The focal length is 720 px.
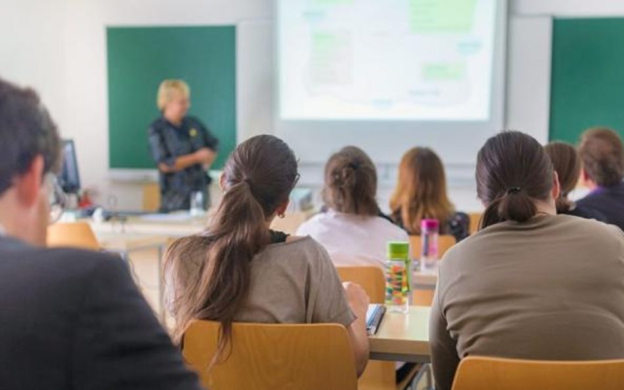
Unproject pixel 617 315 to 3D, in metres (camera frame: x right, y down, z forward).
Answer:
(0.71, 0.28, 1.67)

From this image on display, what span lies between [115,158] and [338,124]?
212cm

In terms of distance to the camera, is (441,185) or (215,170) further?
(215,170)

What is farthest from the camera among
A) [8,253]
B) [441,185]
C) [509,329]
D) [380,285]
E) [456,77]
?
[456,77]

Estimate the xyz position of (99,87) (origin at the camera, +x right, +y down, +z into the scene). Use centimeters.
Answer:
(-196, -99, 669)

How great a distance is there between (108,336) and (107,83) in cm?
627

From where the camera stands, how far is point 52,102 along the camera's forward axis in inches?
258

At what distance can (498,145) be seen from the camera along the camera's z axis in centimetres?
190

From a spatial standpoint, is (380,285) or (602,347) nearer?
(602,347)

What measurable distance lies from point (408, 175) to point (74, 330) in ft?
9.41

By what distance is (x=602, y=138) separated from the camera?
3.28 m

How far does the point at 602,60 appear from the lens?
568cm

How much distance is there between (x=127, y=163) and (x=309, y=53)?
1970mm

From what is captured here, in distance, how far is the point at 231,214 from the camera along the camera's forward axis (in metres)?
1.87

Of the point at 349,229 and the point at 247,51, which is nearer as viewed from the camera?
the point at 349,229

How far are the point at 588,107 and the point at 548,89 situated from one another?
0.35m

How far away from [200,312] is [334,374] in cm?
36

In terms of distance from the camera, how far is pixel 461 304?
5.66 ft

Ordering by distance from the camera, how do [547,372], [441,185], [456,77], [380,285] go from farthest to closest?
[456,77] → [441,185] → [380,285] → [547,372]

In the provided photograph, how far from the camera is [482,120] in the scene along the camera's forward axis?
591 cm

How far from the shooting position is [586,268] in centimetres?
167

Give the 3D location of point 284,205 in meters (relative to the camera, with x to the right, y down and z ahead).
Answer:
(-0.08, 0.03, 2.00)

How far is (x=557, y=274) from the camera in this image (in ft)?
5.44
